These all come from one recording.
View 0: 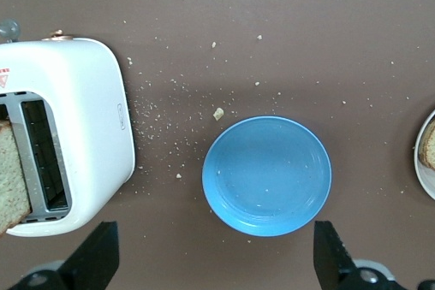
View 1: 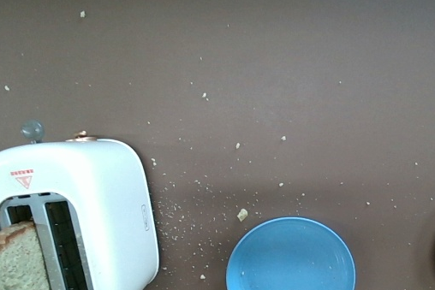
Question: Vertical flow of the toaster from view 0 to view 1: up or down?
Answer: Down

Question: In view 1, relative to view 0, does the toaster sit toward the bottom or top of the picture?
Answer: Bottom

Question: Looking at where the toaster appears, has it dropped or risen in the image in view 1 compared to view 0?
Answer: Dropped

